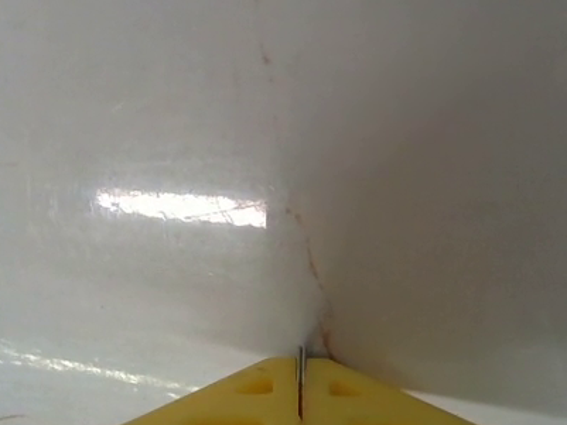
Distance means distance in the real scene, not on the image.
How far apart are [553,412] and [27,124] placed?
10.0 centimetres

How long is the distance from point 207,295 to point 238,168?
2.6 cm

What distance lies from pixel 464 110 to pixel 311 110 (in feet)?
0.070

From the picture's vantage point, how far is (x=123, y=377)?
11.5 cm

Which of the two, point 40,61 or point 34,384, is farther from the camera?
point 34,384

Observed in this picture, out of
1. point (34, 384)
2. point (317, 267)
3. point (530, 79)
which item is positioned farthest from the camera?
point (34, 384)

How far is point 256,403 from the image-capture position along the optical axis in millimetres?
76

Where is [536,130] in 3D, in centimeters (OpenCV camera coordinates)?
(3.4, -1.1, 7.3)

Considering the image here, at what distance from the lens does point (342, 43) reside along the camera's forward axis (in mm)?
75

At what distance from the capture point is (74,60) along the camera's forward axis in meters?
0.086

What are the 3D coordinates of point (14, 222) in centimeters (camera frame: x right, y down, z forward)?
(-5.0, 0.2, 10.4)

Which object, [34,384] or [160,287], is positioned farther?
[34,384]

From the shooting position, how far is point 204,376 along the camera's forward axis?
0.109 m

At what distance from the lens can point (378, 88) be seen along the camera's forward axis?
2.99 inches

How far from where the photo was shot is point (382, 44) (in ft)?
0.241

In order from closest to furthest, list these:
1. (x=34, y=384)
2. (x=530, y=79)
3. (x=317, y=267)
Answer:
(x=530, y=79), (x=317, y=267), (x=34, y=384)

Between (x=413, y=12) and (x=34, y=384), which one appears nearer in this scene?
(x=413, y=12)

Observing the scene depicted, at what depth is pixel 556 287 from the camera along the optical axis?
0.082 m

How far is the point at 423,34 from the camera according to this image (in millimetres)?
71

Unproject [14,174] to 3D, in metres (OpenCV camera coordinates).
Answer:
(-0.047, -0.007, 0.099)

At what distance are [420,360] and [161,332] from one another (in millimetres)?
48

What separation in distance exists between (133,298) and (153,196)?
2.2 cm
